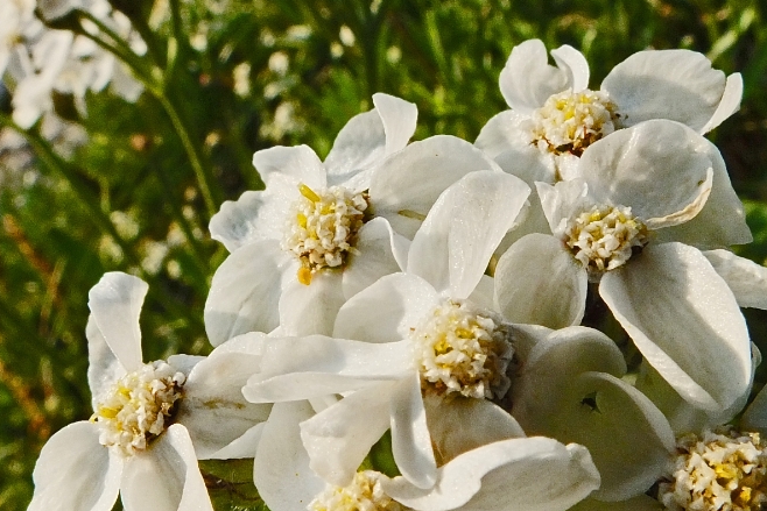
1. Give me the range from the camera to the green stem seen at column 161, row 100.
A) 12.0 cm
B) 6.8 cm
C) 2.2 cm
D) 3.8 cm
A)
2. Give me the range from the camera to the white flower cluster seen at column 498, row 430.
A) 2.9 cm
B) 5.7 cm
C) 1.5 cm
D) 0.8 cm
B)
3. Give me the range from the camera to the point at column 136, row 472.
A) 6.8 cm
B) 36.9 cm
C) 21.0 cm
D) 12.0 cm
A)
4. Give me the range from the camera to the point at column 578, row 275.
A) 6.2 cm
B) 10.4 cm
A)
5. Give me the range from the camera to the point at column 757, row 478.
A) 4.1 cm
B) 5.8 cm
B)
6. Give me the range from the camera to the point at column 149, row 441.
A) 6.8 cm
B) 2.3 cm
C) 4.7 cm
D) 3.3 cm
A)
